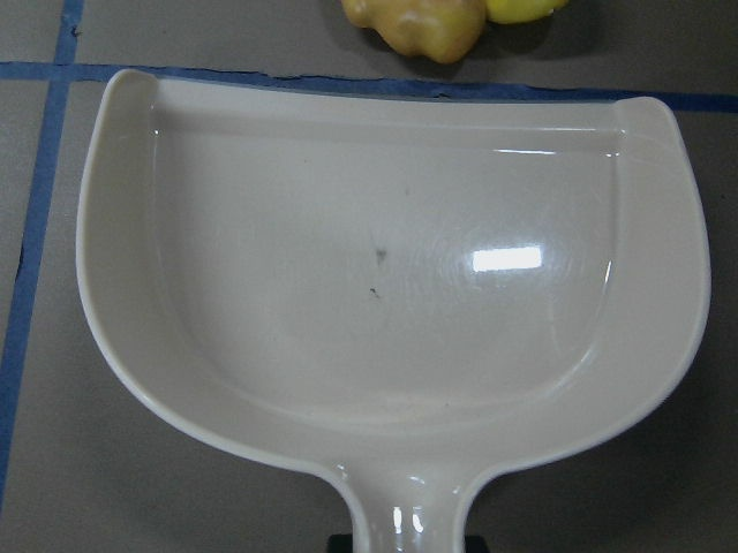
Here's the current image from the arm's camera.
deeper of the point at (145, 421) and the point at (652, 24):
point at (652, 24)
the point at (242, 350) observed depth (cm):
22.4
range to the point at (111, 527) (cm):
21.7
